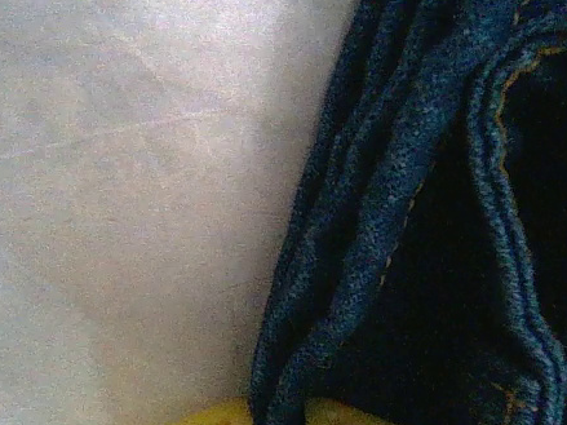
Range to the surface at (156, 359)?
79 mm.
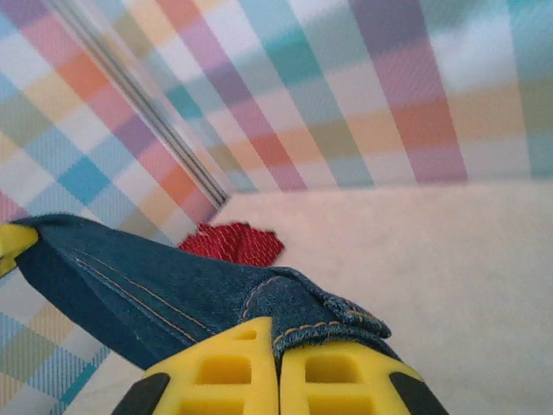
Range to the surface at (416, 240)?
546 mm.
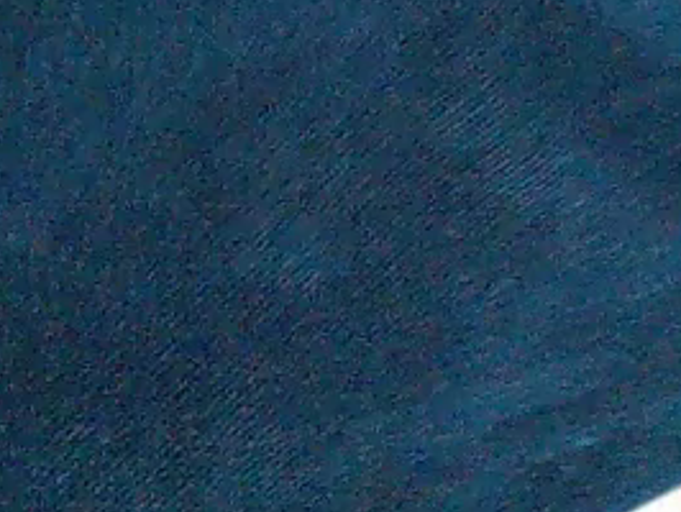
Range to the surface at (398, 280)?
157 mm.
